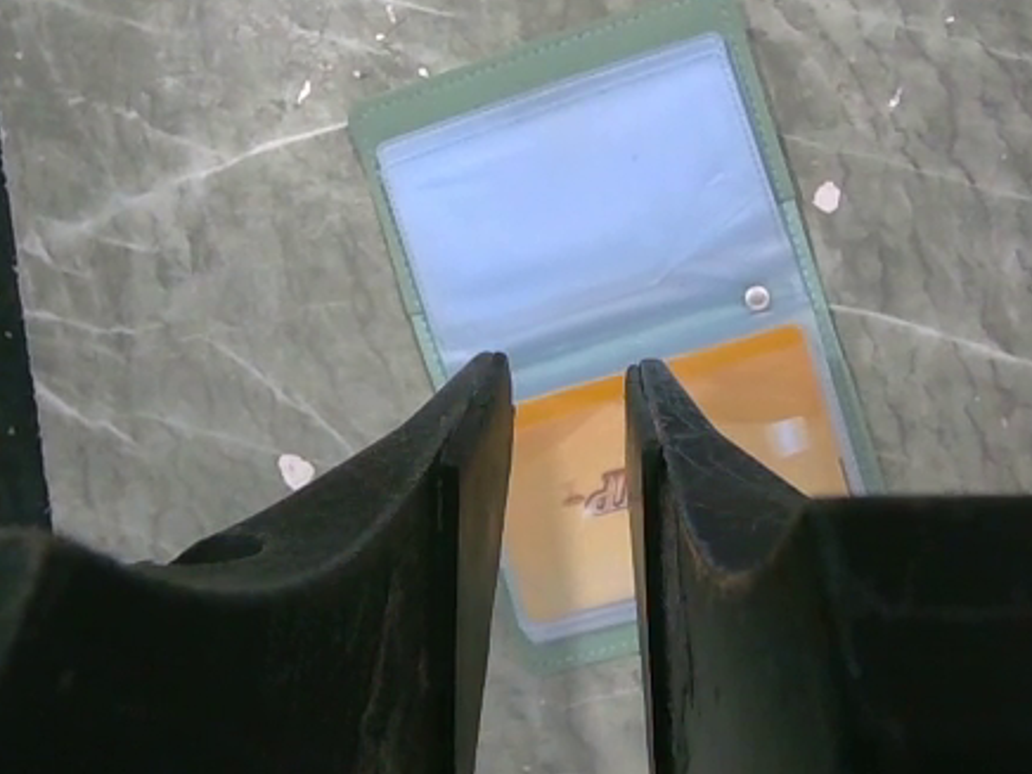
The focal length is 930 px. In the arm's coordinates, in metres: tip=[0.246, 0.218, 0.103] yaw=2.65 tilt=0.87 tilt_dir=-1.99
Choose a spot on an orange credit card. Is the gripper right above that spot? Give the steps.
Orange credit card: at (775, 422)
Going straight down, the gripper lands at: (621, 321)
Offset right in the picture ≈ 0.038 m
Offset up in the picture ≈ -0.023 m
Picture right, in the arm's axes = (cos(yaw), sin(yaw)) = (cos(2.65), sin(2.65)) = (-0.882, 0.472)
Picture up, in the arm's axes = (-sin(yaw), cos(yaw)) = (-0.472, -0.882)
Move = offset right × picture right + offset up × picture up = 0.038 × (-0.882, 0.472) + (-0.023) × (-0.472, -0.882) = (-0.023, 0.038) m
New position = tip + move = (0.246, 0.218) + (-0.023, 0.038) = (0.223, 0.256) m
Distance to move = √((-0.023)² + 0.038²) = 0.044 m
Lined up (within 0.02 m)? 0.044 ≥ 0.02, so no
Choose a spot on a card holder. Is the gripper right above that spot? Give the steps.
Card holder: at (562, 209)
Going straight down, the gripper lands at: (621, 321)
Offset right in the picture ≈ -0.015 m
Offset up in the picture ≈ 0.030 m
Picture right, in the arm's axes = (cos(yaw), sin(yaw)) = (cos(2.65), sin(2.65)) = (-0.882, 0.472)
Picture up, in the arm's axes = (-sin(yaw), cos(yaw)) = (-0.472, -0.882)
Move = offset right × picture right + offset up × picture up = -0.015 × (-0.882, 0.472) + 0.030 × (-0.472, -0.882) = (-0.001, -0.034) m
New position = tip + move = (0.246, 0.218) + (-0.001, -0.034) = (0.245, 0.184) m
Distance to move = √((-0.001)² + (-0.034)²) = 0.034 m
Lined up (within 0.02 m)? 0.034 ≥ 0.02, so no
